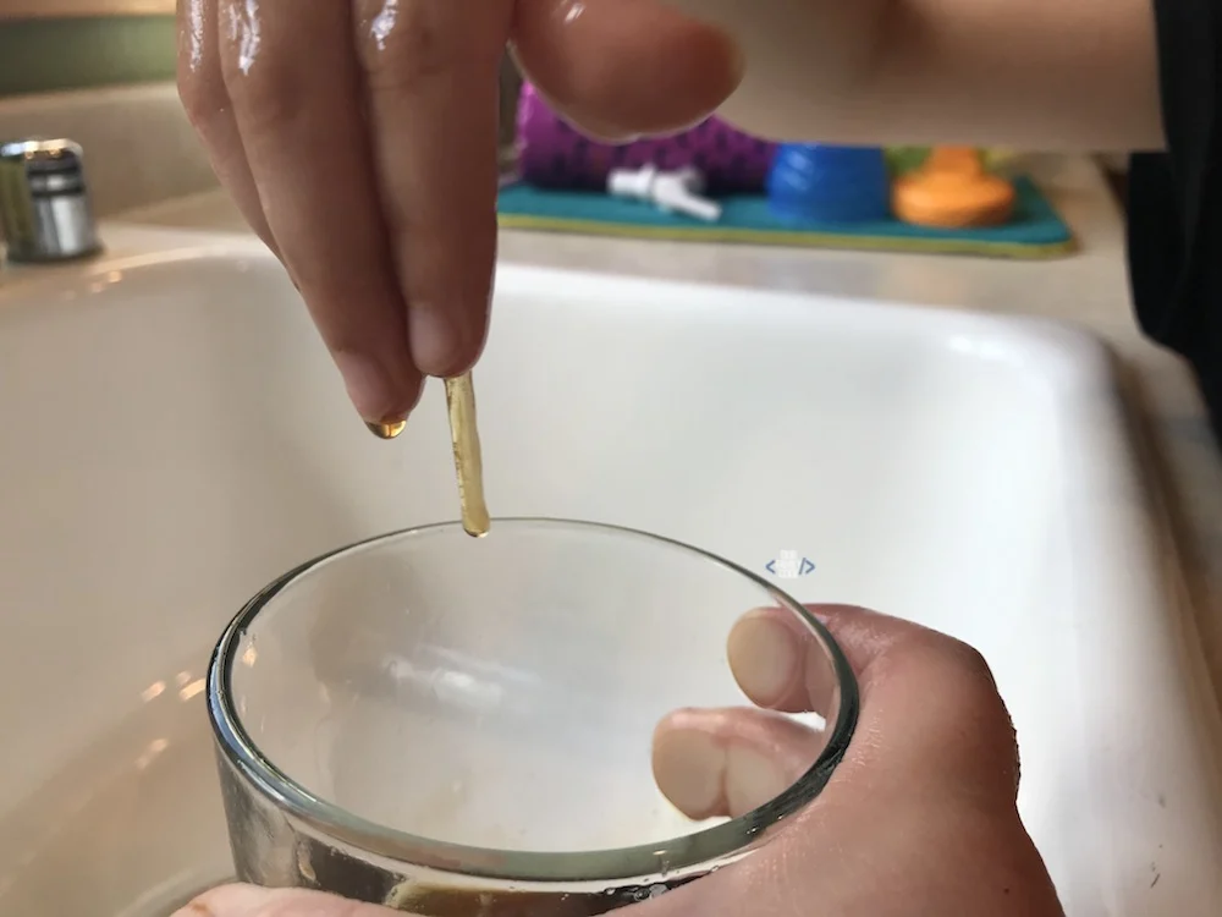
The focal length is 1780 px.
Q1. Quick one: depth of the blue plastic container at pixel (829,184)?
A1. ~93.8 cm

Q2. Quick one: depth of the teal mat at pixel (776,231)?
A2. ~92.1 cm

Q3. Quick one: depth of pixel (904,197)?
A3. ~95.8 cm

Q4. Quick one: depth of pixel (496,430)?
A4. ~78.6 cm

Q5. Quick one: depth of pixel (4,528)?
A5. ~71.1 cm

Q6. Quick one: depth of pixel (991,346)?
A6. ~69.2 cm

